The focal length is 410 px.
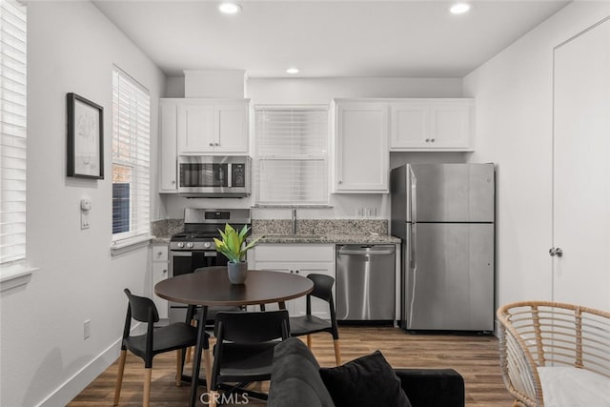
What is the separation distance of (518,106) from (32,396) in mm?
4085

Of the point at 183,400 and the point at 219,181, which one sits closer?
the point at 183,400

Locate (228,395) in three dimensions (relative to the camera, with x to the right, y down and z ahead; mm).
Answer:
(-482, 1204, 2570)

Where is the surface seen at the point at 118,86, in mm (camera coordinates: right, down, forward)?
(-1591, -1001, 3494)

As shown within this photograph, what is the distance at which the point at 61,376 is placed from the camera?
8.39ft

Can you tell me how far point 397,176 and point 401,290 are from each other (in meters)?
1.18

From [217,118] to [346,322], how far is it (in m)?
2.55

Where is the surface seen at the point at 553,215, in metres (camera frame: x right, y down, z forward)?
(1.86, 0.09, 3.06)

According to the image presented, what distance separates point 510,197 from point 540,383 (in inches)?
88.0

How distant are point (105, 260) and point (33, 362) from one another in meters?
0.98

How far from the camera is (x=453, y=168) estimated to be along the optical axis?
3.94 metres

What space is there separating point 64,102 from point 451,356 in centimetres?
348

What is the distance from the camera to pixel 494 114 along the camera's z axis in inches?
158

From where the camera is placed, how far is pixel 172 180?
4422mm

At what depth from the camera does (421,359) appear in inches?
132

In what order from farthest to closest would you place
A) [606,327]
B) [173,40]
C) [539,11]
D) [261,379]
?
[173,40] > [539,11] > [606,327] > [261,379]

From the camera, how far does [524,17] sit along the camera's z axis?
10.3 ft

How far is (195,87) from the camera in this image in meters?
4.43

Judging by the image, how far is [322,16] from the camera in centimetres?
312

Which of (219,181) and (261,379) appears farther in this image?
(219,181)

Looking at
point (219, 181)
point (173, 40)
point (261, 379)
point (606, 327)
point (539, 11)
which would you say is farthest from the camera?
point (219, 181)

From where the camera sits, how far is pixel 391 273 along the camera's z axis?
13.8 feet

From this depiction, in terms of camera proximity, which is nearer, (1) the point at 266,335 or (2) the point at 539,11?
(1) the point at 266,335
